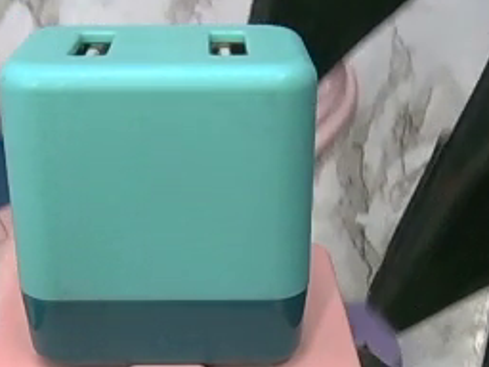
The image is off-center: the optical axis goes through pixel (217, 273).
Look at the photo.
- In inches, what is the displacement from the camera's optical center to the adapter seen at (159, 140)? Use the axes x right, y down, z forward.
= -0.3, -0.6, 3.6
